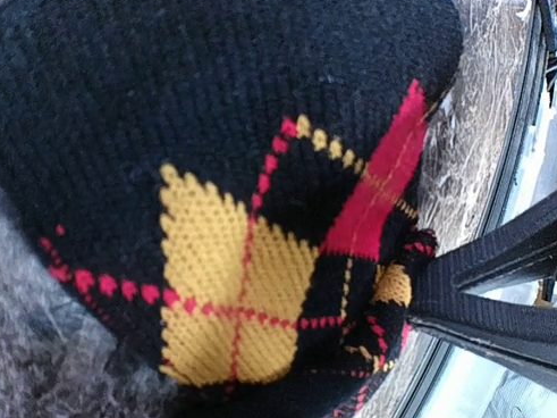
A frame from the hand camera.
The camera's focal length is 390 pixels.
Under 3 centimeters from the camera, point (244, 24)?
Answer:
No
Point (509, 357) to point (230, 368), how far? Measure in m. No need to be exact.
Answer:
Roughly 0.07 meters
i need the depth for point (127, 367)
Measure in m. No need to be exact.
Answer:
Roughly 0.06 meters
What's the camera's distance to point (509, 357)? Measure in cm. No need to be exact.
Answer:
Roughly 9 centimeters
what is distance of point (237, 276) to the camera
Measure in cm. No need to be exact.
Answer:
Roughly 6 centimeters
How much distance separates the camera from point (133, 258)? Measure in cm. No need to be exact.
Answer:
Roughly 5 centimeters
